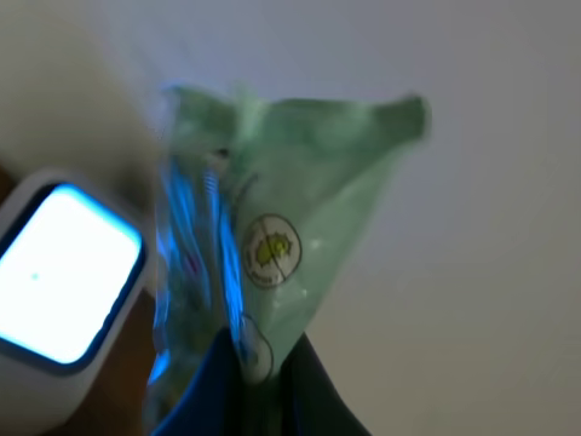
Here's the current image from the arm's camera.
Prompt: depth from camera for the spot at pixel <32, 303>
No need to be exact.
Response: ~17 cm

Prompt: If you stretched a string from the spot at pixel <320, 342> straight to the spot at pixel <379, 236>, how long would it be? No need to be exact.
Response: ~13 cm

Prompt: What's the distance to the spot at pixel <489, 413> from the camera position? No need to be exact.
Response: ~38 cm

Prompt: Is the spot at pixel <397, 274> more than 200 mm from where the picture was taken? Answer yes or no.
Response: yes

